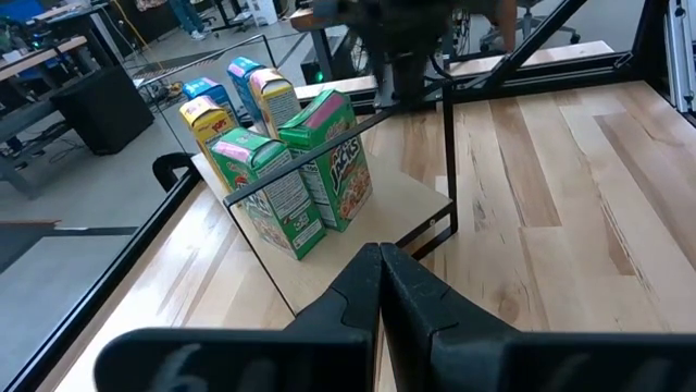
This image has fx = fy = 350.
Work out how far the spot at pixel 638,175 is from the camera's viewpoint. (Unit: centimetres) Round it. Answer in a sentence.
The spot at pixel 638,175 sits about 40 cm away.
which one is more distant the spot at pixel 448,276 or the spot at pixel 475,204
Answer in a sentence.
The spot at pixel 475,204 sits farther back.
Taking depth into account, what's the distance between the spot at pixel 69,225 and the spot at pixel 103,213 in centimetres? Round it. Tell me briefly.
Straight line: 23 cm.
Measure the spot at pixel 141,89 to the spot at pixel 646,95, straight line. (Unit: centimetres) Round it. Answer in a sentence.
It's about 415 cm.
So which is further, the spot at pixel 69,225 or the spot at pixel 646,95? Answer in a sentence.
It's the spot at pixel 69,225.
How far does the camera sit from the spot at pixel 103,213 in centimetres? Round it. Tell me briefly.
Looks like 218 cm.
